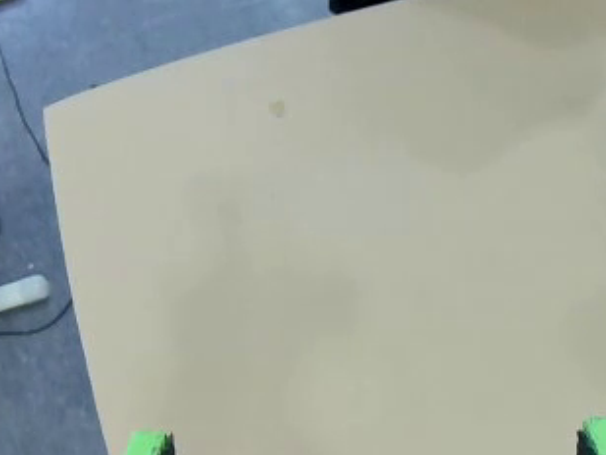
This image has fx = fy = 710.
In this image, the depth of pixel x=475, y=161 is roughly 72 centimeters.
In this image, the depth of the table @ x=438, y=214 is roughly 70 centimeters.
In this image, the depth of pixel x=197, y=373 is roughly 66 centimeters.
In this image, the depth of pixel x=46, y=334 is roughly 160 centimeters.
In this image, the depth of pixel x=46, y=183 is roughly 177 centimeters.
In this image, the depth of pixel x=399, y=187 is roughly 72 centimeters.
